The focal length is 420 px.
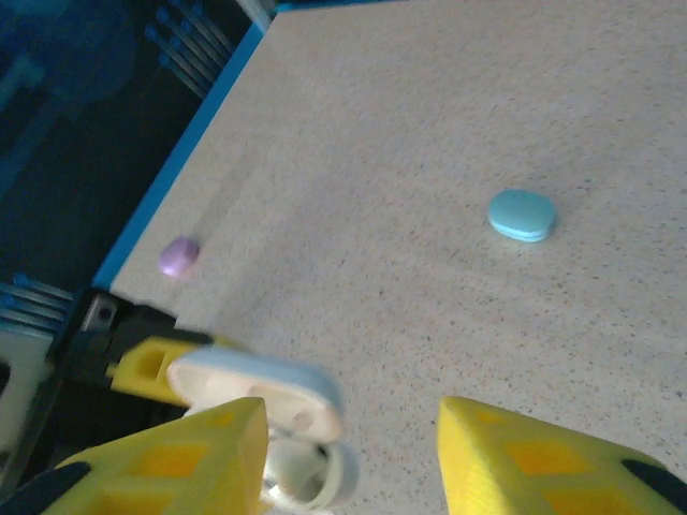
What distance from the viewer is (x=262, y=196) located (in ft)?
1.934

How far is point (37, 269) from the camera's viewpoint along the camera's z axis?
25.93 inches

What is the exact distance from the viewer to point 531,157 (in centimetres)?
42.2

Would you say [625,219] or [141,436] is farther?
[625,219]

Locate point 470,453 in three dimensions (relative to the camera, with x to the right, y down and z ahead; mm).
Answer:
(21, 32, 70)

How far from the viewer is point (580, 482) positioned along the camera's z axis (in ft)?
0.188

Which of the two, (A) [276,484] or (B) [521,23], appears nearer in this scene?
(A) [276,484]

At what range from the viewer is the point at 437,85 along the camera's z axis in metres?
0.519

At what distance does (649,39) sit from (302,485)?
0.516 meters

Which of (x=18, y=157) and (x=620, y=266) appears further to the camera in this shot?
(x=18, y=157)

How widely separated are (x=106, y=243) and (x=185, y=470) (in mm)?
769

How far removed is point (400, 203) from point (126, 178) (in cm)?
51.5

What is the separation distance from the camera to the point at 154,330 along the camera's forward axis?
0.155 meters

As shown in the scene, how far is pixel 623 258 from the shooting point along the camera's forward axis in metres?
0.347

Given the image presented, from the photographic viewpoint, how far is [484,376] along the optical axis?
0.361m

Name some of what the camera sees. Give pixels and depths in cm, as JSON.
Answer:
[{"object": "case", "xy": [284, 429], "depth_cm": 12.0}]

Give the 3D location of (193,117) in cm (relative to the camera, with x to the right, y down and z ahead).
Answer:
(-28.4, -27.1, 78.5)

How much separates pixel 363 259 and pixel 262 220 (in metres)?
0.175
